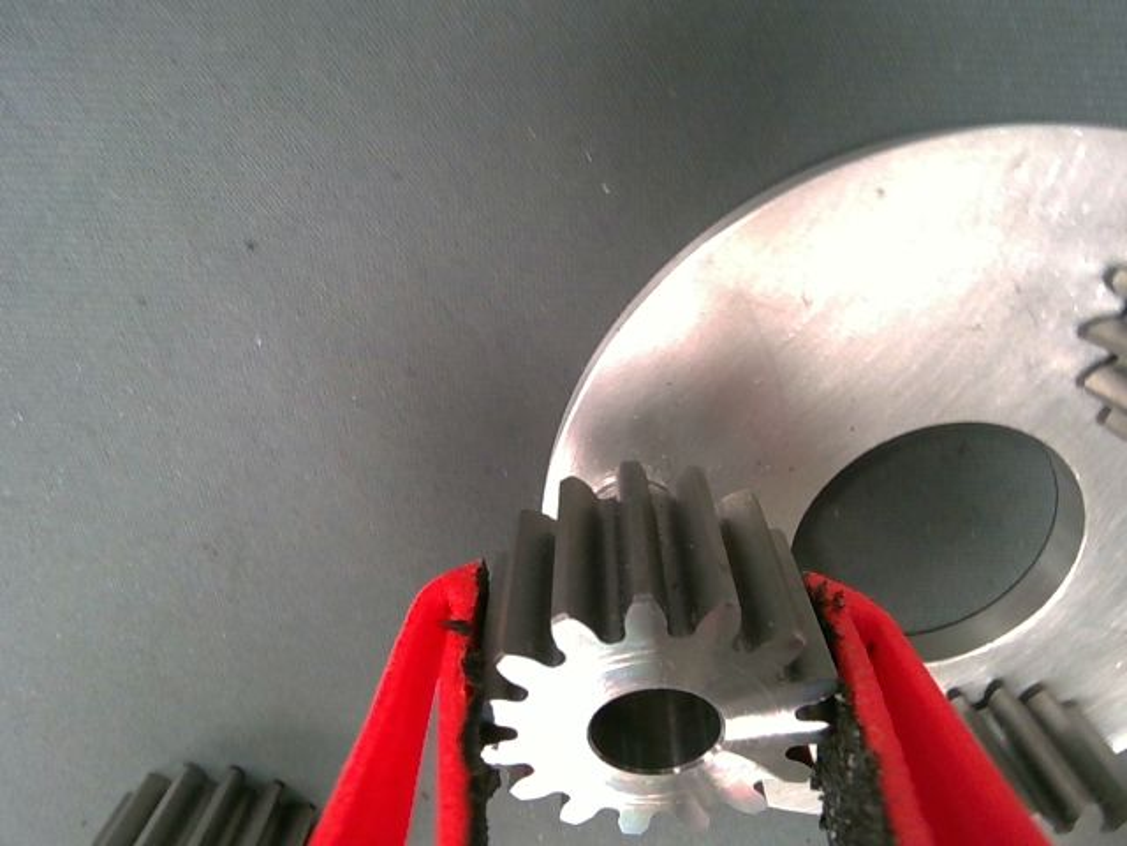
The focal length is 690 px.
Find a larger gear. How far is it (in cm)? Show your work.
Position in the image: (659, 665)
Edge pixels: (486, 644), (827, 654)
Apparent size = sqrt((827 - 486)^2 + (654 - 644)^2) = 341 px
Real size ≈ 3.8 cm
Distance = focal length * real size / apparent size = 690 * 3.8 / 341 = 7.7 cm
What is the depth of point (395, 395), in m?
0.11
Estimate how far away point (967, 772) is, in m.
0.06
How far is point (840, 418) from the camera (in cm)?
11.1
